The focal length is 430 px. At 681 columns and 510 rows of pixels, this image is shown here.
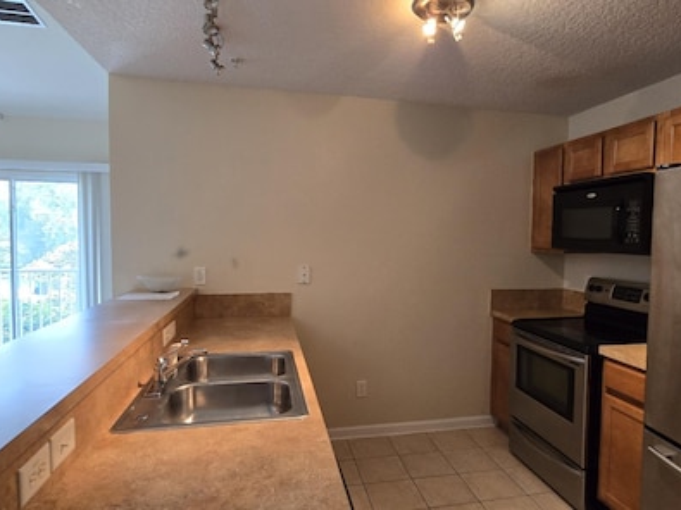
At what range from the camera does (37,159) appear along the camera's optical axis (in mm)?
4311

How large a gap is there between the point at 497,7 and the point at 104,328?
194 centimetres

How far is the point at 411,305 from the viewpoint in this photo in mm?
2987

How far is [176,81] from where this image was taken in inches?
105

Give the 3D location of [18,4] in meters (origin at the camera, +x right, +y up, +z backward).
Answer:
(-1.47, 1.15, -2.10)

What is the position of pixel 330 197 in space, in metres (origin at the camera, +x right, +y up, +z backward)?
(-0.06, 0.38, -2.85)

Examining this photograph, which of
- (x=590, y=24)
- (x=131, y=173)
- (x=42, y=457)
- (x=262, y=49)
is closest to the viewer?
(x=42, y=457)

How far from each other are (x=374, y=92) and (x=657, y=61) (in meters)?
1.53

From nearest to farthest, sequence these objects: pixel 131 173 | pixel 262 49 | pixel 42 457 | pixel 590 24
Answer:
pixel 42 457 < pixel 590 24 < pixel 262 49 < pixel 131 173

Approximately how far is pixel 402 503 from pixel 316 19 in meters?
2.39

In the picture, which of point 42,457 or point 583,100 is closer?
point 42,457

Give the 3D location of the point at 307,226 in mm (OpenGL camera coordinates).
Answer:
(-201, 186, -2845)

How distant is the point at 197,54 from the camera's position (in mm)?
2278

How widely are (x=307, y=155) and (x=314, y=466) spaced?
2114 mm

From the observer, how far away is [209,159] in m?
2.73

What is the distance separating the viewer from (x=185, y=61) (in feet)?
7.78

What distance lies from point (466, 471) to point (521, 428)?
43 centimetres

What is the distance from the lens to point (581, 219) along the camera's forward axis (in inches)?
97.0

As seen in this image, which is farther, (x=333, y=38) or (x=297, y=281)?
(x=297, y=281)

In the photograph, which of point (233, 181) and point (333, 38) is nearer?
point (333, 38)

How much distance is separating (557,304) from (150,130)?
9.82 feet

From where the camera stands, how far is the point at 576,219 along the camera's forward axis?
2.51m

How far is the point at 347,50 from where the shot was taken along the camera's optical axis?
2143 millimetres
